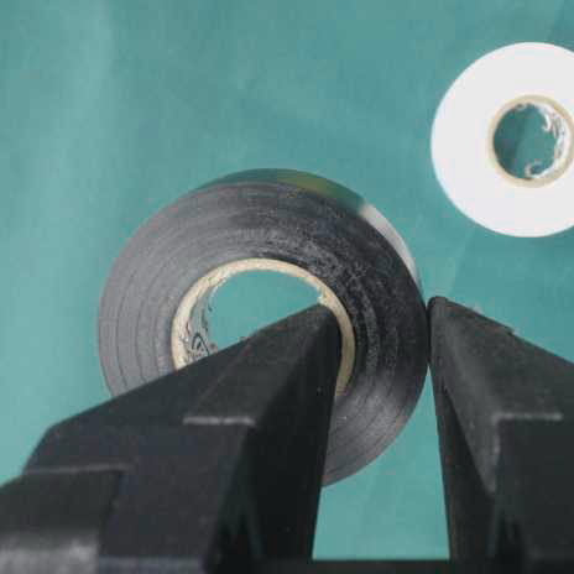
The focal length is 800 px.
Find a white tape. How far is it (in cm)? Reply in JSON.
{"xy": [526, 73], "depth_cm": 30.6}
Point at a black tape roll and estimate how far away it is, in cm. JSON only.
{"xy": [295, 218], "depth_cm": 15.1}
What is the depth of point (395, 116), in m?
0.323
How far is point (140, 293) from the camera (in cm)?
15.5
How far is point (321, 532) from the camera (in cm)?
35.4
